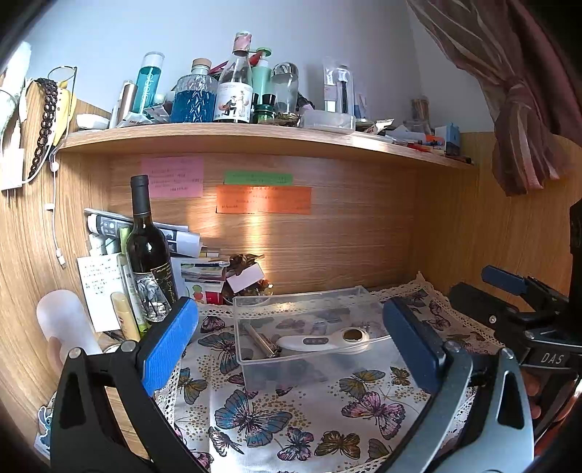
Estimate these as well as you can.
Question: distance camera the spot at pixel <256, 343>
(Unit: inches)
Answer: The camera is 14.0 in from the spot at pixel <256, 343>.

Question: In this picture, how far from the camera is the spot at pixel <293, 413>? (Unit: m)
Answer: The spot at pixel <293, 413> sits about 0.223 m away.

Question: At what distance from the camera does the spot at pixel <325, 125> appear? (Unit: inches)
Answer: The spot at pixel <325, 125> sits about 9.4 in away.

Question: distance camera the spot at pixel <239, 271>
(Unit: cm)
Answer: Around 42.4 cm.

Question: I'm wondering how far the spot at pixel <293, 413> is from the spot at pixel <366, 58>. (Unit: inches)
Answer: Estimated: 30.8 in.

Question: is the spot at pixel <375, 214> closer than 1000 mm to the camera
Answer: yes

